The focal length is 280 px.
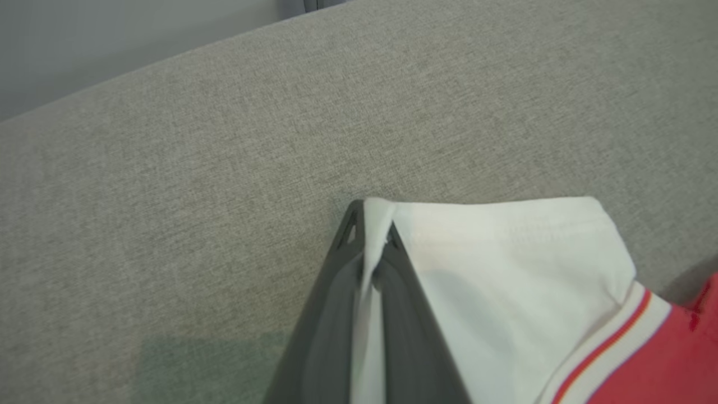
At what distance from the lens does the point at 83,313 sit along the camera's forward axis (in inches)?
3.95

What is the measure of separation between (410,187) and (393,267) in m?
0.051

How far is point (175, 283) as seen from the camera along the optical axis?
105mm

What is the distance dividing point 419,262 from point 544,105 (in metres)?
0.104

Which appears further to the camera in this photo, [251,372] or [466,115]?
[466,115]

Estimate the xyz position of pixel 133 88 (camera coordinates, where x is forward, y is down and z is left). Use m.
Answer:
(0.135, -0.054, 0.115)

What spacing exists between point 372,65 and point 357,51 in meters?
0.013

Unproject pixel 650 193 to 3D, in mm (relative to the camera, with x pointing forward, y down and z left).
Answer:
(127, 0, -144)

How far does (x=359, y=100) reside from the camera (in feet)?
0.435

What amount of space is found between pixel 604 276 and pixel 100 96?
9.91 inches

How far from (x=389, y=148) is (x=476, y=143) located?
1.64 inches

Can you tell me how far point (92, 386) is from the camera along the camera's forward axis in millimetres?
94

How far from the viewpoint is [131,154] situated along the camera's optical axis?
4.77 inches

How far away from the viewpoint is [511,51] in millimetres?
147

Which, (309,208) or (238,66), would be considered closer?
(309,208)

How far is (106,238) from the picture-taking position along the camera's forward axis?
0.357 feet

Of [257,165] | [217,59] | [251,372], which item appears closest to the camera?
[251,372]

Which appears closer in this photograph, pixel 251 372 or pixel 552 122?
pixel 251 372

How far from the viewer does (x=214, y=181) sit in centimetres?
11.8

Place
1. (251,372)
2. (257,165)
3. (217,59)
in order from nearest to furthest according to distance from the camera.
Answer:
(251,372), (257,165), (217,59)

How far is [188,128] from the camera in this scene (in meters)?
0.126

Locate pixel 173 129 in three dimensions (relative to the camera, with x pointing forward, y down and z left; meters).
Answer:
(0.126, -0.030, 0.087)

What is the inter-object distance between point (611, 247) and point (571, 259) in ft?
0.068
